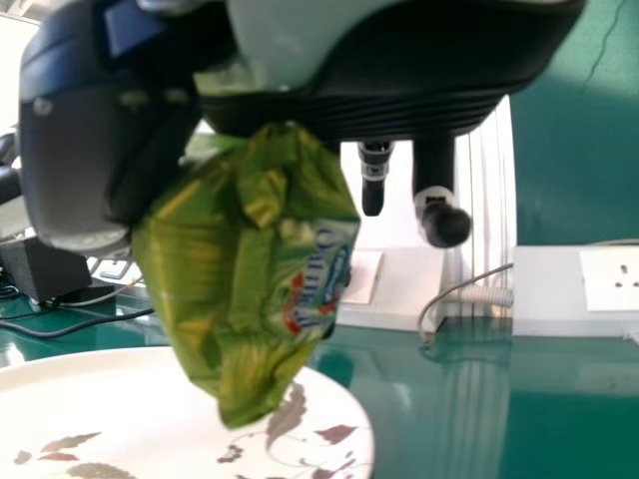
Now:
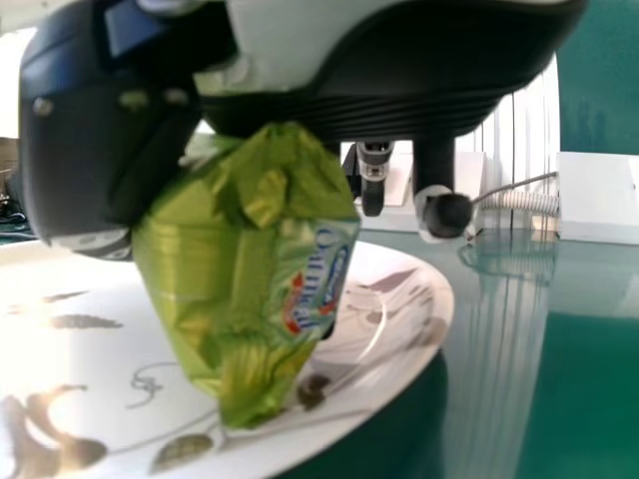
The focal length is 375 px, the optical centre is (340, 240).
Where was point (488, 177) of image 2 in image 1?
[450, 271]
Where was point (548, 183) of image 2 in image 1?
[505, 275]
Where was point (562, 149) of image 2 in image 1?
[519, 242]
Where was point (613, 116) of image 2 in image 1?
[567, 209]
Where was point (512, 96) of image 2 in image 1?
[472, 194]
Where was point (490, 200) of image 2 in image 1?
[450, 296]
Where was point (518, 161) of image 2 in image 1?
[477, 255]
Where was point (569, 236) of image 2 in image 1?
[521, 331]
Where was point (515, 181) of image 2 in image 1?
[475, 274]
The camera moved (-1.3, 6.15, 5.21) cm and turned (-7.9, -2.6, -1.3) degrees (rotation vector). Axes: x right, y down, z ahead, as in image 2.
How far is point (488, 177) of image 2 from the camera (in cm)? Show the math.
In image 1: (450, 271)
Lens distortion: too large to triangulate
Depth ≈ 48.4 cm
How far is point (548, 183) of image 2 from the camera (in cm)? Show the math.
In image 1: (505, 275)
Lens distortion: too large to triangulate
Depth ≈ 44.9 cm
